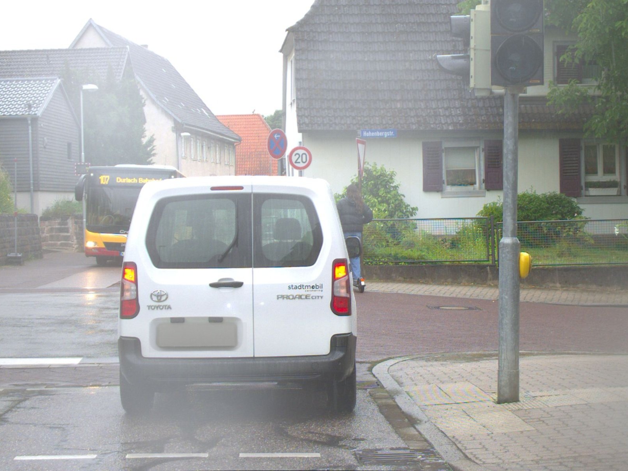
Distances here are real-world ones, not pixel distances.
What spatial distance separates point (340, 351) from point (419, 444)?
879 millimetres

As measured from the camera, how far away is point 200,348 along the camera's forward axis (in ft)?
31.7

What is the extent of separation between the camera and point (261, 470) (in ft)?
27.2

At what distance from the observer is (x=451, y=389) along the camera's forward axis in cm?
1145

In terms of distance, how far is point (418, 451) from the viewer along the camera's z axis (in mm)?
8658

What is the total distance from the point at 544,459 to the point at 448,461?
0.59m

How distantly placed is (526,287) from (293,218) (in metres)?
14.7

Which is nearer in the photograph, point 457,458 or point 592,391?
point 457,458

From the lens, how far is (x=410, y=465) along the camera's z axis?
8.21 m

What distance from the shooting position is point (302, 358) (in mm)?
9603

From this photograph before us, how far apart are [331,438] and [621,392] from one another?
277 centimetres

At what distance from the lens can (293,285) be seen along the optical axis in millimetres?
9619

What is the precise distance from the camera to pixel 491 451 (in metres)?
8.48

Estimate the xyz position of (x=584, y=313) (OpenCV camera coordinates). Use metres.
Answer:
(4.02, 1.15, 20.06)

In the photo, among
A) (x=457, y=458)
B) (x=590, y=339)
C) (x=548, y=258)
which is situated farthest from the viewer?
(x=548, y=258)

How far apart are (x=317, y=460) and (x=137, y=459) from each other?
1.23 meters

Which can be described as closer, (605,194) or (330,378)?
(330,378)

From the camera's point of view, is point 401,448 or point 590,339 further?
point 590,339

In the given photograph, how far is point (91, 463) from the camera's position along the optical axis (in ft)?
29.1

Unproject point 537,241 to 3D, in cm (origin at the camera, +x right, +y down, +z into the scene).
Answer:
(522, 14, 3146)

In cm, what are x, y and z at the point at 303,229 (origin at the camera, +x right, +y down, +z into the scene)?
(-7, -4, 972)

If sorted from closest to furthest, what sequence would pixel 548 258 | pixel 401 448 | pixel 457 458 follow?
pixel 457 458 < pixel 401 448 < pixel 548 258

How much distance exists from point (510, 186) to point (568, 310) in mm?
13620
